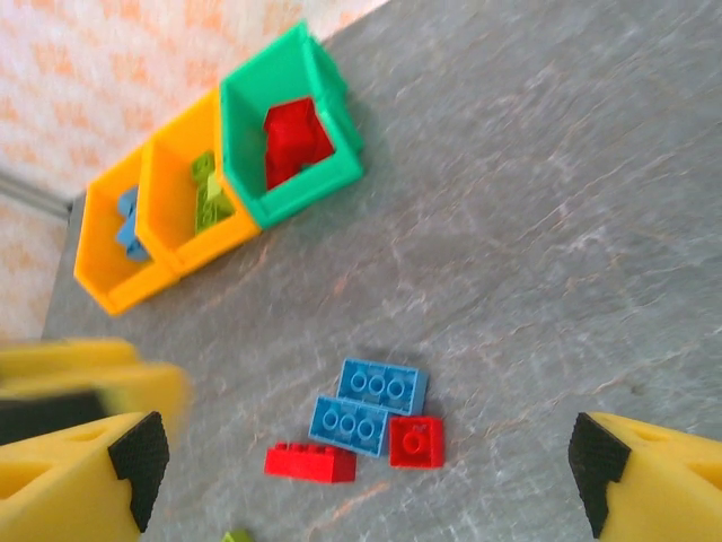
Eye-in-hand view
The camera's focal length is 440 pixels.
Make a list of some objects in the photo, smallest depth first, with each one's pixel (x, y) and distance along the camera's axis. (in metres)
red toy brick: [415, 442], 0.300 m
red toy brick: [320, 464], 0.316 m
blue toy brick: [398, 390], 0.322 m
blue toy brick: [357, 427], 0.324 m
green toy brick: [214, 194], 0.439 m
green plastic bin: [296, 66], 0.476 m
green toy brick: [208, 213], 0.482 m
yellow plastic bin: [167, 191], 0.510 m
yellow plastic bin: [117, 282], 0.545 m
green toy brick: [203, 165], 0.548 m
blue toy brick: [125, 236], 0.551 m
blue toy brick: [135, 251], 0.559 m
blue toy brick: [128, 201], 0.565 m

